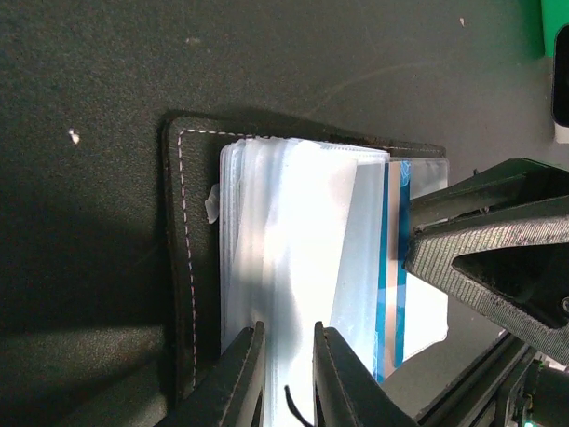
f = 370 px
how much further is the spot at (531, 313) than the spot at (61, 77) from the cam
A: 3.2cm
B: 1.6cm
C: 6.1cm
C
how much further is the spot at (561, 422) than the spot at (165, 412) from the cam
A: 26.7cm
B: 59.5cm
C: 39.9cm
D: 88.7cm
A
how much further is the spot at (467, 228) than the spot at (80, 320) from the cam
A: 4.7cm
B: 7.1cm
A
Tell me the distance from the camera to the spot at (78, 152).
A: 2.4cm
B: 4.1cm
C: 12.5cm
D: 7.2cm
D
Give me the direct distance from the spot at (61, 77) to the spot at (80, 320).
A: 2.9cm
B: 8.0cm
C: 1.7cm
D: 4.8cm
D
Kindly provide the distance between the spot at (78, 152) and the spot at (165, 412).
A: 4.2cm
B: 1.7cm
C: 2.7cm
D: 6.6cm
D
